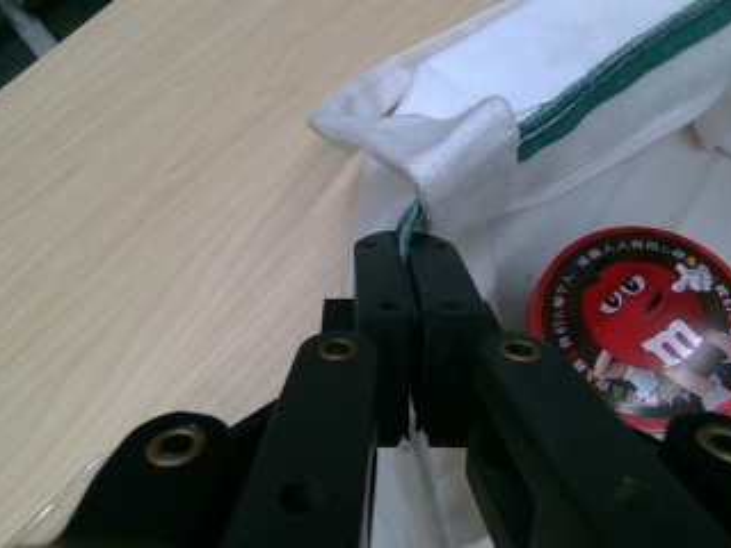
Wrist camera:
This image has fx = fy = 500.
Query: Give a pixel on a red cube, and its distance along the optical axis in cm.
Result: Red cube not visible.
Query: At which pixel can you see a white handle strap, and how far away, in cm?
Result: (460, 149), 11.3 cm
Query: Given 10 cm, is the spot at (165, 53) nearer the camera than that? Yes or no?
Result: No.
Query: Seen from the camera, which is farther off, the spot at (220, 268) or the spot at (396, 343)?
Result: spot at (220, 268)
